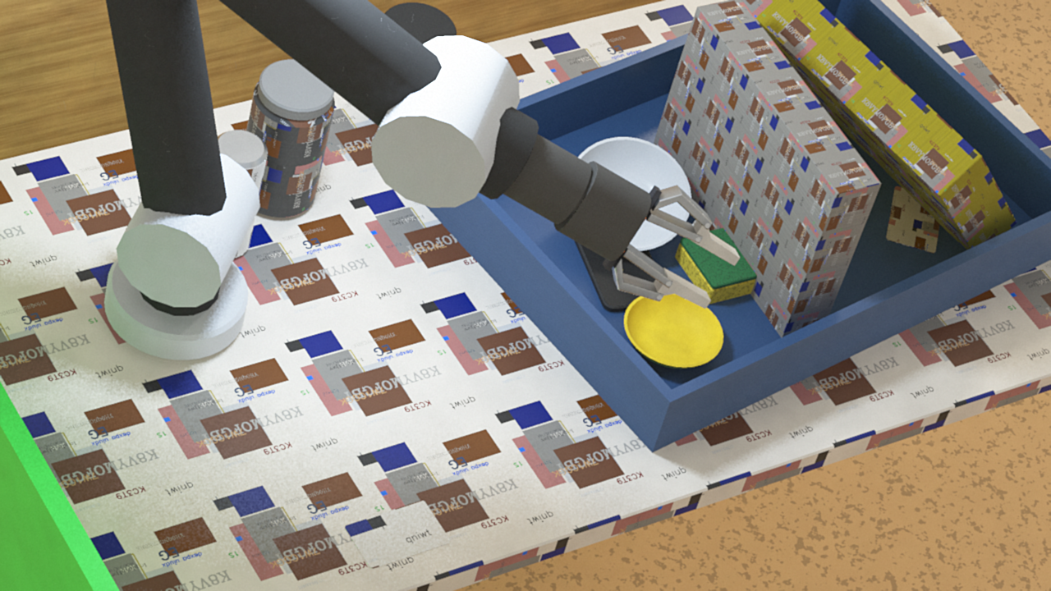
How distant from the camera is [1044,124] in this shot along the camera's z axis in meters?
4.667

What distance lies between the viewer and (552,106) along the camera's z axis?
3.240 meters

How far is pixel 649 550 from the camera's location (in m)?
3.940

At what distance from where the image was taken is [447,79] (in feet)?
8.788

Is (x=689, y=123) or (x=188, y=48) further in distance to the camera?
(x=689, y=123)

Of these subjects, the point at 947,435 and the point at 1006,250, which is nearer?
the point at 1006,250

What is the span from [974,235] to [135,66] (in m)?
0.955

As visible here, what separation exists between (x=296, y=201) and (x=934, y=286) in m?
0.653

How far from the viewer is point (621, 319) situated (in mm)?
3127

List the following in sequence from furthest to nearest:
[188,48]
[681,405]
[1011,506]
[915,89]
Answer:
1. [1011,506]
2. [915,89]
3. [681,405]
4. [188,48]

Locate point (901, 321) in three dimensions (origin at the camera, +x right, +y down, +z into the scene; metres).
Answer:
(0.384, 0.026, 3.181)

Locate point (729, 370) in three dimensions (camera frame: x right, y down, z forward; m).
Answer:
(0.197, 0.073, 3.007)

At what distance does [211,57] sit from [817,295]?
2.390 feet

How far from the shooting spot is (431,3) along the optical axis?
11.495ft

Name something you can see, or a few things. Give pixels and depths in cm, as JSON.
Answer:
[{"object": "jar", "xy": [291, 135], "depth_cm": 304.2}, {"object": "card", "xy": [397, 534], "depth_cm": 288.1}]

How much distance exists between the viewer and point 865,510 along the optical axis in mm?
4060

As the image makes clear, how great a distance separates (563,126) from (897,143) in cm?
36.2

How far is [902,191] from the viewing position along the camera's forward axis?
3342mm
